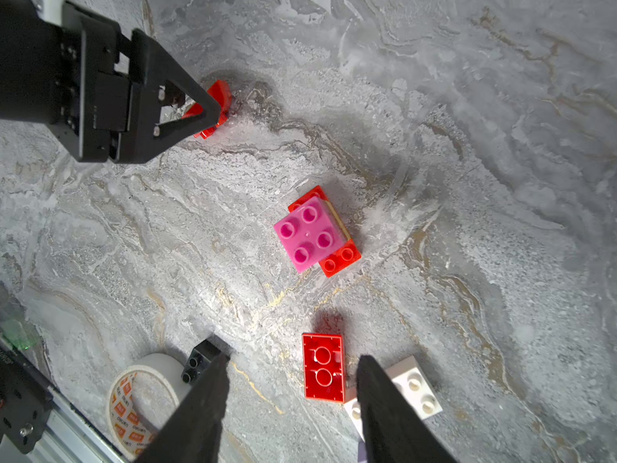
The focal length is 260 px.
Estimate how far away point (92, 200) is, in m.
0.30
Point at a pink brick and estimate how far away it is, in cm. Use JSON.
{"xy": [307, 231], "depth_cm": 15.7}
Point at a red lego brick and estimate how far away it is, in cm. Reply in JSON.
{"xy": [323, 347], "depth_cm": 20.8}
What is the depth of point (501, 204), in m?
0.20
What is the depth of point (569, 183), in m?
0.18
